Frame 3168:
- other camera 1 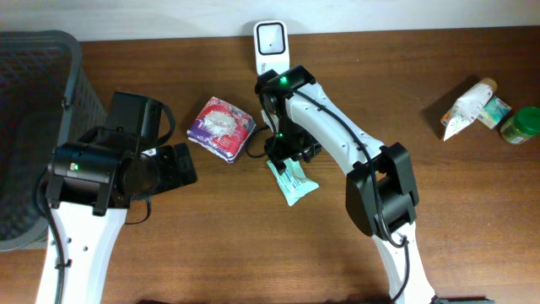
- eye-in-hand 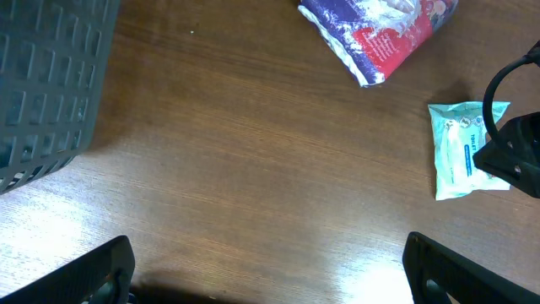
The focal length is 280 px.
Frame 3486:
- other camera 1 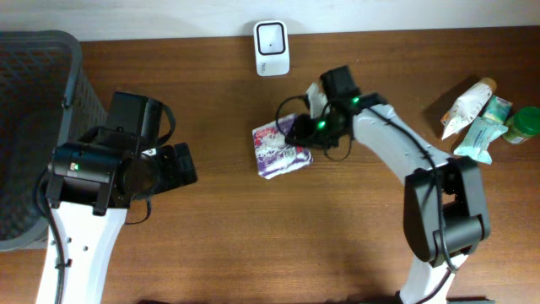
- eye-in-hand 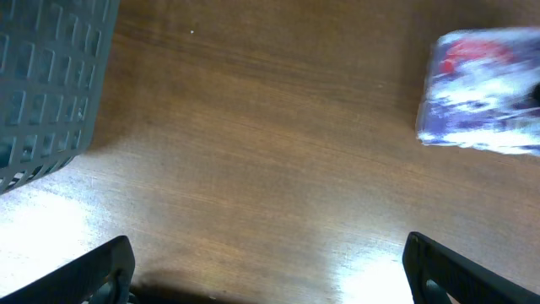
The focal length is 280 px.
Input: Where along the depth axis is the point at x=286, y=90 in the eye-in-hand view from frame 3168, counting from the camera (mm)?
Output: 352 mm.
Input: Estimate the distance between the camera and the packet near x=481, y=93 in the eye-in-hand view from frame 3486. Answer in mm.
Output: 289 mm.
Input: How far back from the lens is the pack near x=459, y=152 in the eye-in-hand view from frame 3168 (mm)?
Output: 334 mm.
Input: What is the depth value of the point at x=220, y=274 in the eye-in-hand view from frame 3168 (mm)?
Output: 375 mm.
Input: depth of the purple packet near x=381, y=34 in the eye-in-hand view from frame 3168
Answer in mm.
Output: 287 mm.
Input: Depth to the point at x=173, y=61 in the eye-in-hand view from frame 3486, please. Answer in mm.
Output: 344 mm.
